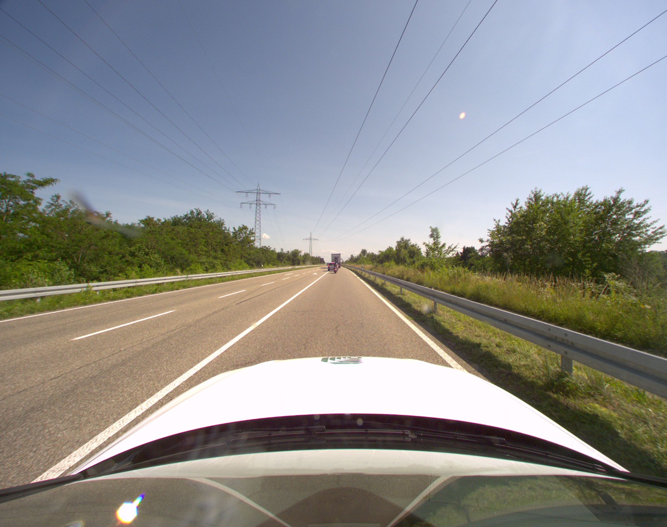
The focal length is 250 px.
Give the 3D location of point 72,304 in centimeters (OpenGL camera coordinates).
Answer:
(-961, -150, -904)

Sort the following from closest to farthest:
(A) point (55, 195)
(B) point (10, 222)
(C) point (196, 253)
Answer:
(B) point (10, 222)
(A) point (55, 195)
(C) point (196, 253)

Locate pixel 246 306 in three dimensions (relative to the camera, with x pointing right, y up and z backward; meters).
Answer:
(-3.21, -1.53, -8.75)

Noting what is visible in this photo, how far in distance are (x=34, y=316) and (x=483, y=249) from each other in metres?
23.9

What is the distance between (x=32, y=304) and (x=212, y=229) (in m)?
32.4

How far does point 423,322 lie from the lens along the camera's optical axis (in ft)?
20.0

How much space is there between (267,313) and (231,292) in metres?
6.46

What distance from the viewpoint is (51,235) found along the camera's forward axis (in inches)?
686

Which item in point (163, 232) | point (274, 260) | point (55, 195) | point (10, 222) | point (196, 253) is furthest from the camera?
point (274, 260)

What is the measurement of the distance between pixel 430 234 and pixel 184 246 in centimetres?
2815

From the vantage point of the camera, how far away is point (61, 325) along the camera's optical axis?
20.8 feet

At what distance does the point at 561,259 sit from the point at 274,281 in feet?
67.6

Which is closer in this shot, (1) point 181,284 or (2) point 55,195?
(1) point 181,284

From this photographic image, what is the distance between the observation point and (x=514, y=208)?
23.7m

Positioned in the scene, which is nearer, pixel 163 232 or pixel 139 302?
pixel 139 302

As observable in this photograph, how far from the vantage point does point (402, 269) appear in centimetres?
2757

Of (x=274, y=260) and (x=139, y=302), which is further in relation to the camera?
(x=274, y=260)

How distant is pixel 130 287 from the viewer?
12.3 m

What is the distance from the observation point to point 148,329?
5.79 m

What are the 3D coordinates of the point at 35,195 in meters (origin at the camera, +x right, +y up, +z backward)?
(-18.23, 3.97, -15.04)

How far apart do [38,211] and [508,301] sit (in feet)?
89.0

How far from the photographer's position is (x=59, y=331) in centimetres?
580

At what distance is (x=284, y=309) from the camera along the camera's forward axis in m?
8.07
